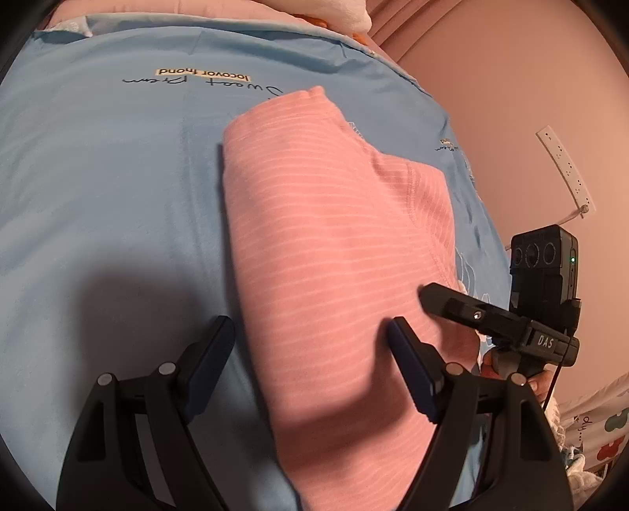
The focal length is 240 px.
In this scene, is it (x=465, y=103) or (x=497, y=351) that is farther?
(x=465, y=103)

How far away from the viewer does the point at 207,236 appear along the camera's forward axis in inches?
4.78

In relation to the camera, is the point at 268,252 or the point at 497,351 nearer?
the point at 268,252

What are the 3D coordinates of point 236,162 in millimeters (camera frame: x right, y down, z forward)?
(-42, -50, 116)

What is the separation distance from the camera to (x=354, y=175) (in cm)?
13.3

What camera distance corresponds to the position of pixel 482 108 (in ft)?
2.594

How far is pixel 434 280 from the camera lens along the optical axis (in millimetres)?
158

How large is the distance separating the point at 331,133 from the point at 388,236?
0.071 meters

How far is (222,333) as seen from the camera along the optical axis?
9.3 centimetres

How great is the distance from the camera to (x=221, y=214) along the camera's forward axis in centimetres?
13.2

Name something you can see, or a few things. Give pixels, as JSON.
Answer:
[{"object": "blue sheet", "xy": [98, 189]}, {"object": "white power strip", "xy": [566, 165]}]

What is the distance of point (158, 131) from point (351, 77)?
0.355 m

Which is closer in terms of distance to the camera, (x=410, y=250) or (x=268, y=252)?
(x=268, y=252)

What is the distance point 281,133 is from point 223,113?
0.096 meters

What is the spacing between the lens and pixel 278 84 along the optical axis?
0.237m

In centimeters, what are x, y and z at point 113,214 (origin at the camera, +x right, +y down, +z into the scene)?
(-10.6, -2.2, 9.2)

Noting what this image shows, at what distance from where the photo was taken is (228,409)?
0.292 ft

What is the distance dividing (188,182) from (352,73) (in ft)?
1.230
